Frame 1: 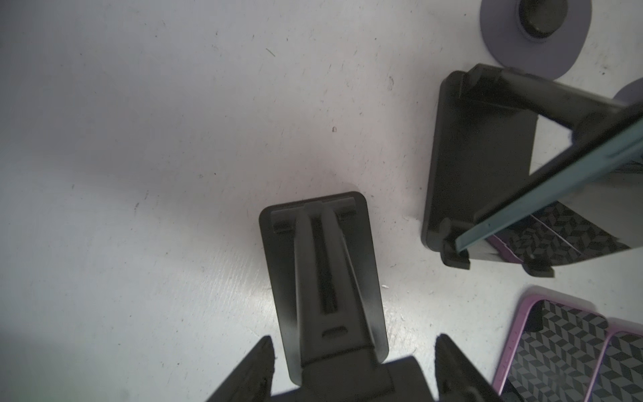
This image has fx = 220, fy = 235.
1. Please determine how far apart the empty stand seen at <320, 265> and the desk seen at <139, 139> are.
roughly 14.4 centimetres
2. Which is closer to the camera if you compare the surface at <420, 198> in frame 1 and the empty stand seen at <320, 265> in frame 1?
the empty stand seen at <320, 265> in frame 1
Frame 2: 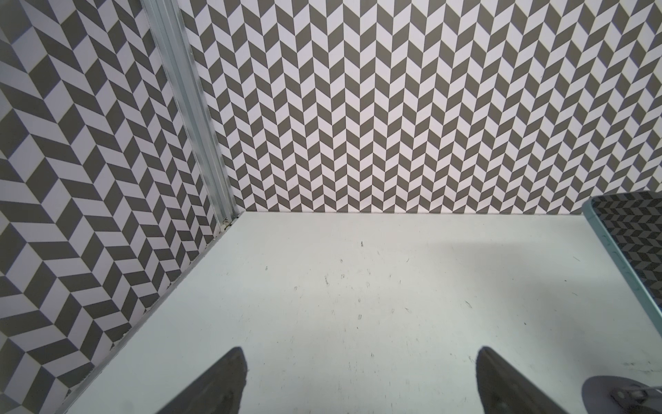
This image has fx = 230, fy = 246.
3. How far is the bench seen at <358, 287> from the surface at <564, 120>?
roughly 46.2 centimetres
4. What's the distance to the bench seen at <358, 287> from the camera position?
roughly 31.1 centimetres
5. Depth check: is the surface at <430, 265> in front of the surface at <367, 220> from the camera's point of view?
yes
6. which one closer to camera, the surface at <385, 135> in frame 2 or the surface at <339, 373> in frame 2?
the surface at <339, 373> in frame 2
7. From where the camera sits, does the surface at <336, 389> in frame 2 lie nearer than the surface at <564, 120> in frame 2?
yes
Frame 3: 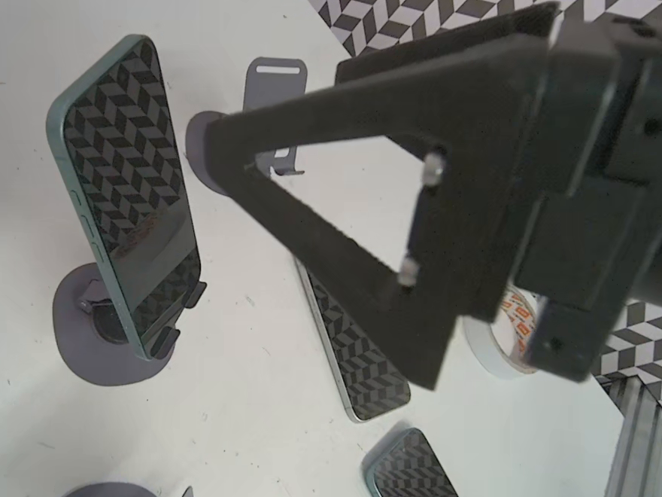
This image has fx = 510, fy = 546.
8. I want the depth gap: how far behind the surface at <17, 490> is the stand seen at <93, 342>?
roughly 5.9 centimetres
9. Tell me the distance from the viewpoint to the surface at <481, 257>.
roughly 11.0 centimetres
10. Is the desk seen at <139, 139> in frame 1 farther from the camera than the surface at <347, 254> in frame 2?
no
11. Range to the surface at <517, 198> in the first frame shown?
roughly 8.7 centimetres
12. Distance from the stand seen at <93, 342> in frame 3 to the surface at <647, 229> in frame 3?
roughly 29.8 centimetres
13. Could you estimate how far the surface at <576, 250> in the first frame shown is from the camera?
roughly 11.1 centimetres
